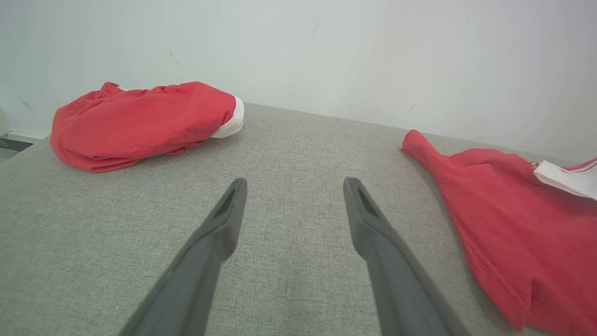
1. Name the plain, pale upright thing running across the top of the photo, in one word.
Wall
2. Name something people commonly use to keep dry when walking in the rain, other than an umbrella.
A raincoat
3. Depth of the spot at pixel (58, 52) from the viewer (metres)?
0.557m.
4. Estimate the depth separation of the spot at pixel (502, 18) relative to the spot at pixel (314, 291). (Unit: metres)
0.330m.
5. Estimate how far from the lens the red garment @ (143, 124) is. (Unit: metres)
0.235m.
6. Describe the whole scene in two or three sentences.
Two red pieces of cloth with white parts lie on a flat grey surface, one bunched up at the left and one spread out at the right. A plain pale wall stands behind them. Two dark gripper fingers reach in from the bottom of the view.
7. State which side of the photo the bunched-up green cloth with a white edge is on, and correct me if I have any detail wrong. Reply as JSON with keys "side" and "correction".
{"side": "left", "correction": "The cloth is red, not green."}
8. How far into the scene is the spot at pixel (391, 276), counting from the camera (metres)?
0.066m.
